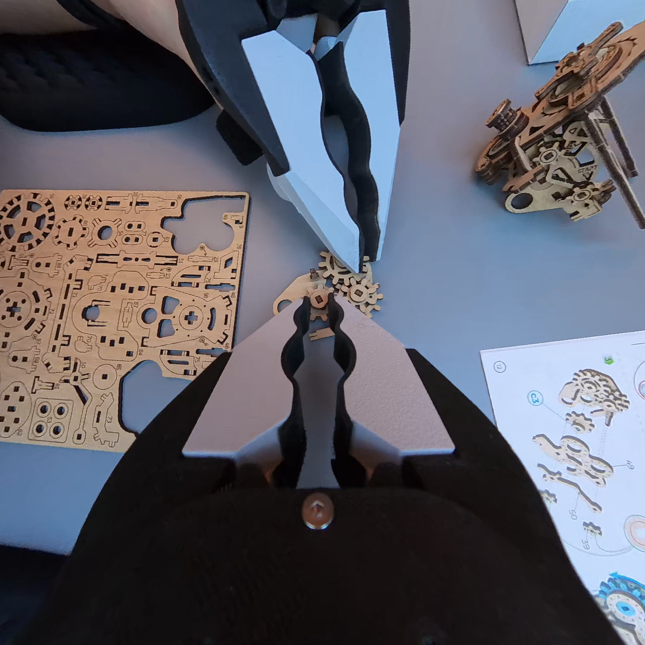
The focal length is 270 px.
What's the camera depth reading for the point at (546, 430)? I need it in inches.
about 5.6 inches
From the point at (348, 337), how far is the point at (222, 163)? I need it in inches.
about 6.4 inches
Guess how far the point at (518, 254) is from the lens. I need it in inches.
about 6.3 inches
How far into the scene is the point at (514, 623), counting from the camera? I need it in inches.
about 1.5 inches
How far is the point at (317, 374) from where the picture was taken? I need it in inches.
about 6.2 inches
